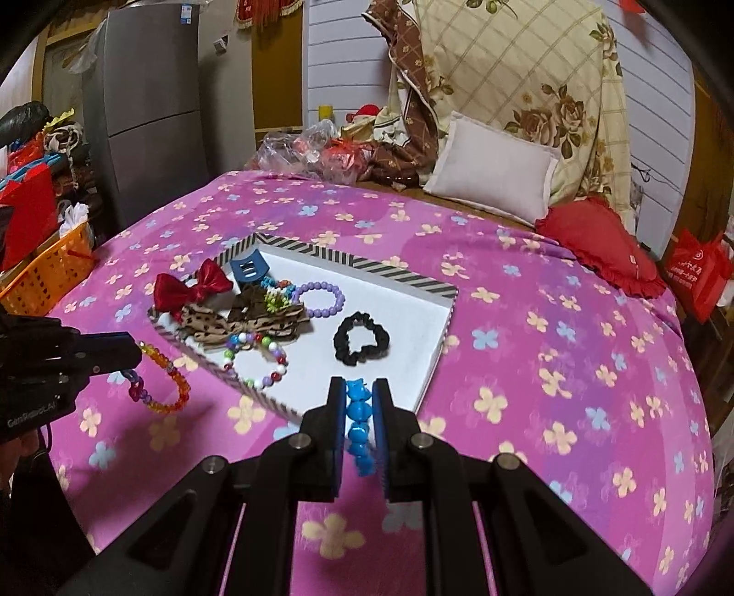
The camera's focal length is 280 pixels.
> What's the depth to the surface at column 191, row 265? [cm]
~43.1 centimeters
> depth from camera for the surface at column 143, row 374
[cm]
~26.1 centimeters
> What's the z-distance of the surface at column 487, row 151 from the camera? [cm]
~74.5 centimeters
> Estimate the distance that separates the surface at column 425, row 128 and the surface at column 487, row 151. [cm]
~22.8 centimeters
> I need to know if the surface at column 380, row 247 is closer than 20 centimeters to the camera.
No
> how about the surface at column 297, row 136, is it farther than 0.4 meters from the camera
Yes
